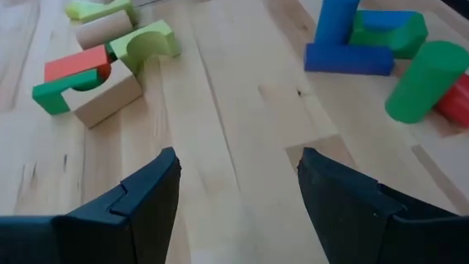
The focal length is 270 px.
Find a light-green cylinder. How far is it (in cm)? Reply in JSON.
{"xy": [441, 62], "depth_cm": 17.3}
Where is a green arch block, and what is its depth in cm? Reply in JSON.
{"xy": [405, 38], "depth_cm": 24.5}
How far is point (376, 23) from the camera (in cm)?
26.0
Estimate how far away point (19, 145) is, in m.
0.248
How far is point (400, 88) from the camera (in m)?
0.203
